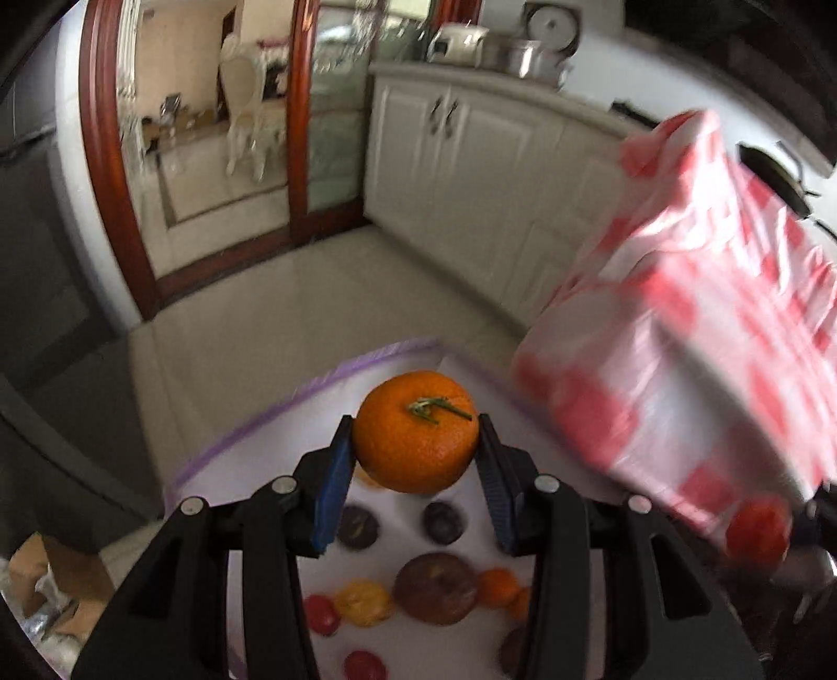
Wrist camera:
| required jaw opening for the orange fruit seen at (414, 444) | 4.2cm |
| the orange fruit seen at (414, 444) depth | 9.5cm |
